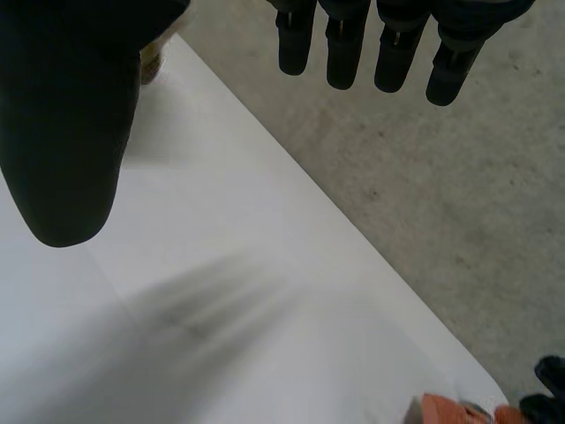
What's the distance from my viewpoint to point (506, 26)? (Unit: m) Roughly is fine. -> 0.55
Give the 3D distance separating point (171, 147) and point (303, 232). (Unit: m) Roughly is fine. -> 0.23
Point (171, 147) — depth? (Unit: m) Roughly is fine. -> 0.49
